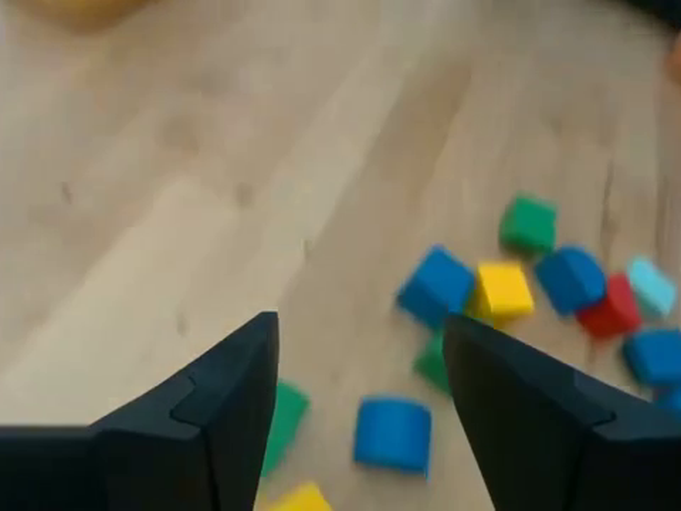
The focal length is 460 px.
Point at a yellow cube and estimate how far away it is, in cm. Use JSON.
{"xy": [502, 303], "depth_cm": 25.3}
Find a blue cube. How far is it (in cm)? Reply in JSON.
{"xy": [436, 291], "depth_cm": 24.7}
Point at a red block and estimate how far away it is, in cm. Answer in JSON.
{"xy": [610, 318], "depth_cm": 28.1}
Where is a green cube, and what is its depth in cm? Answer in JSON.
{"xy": [528, 220], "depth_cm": 30.2}
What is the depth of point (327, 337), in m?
0.249
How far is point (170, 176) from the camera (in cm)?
27.0
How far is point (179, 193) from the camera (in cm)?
26.6
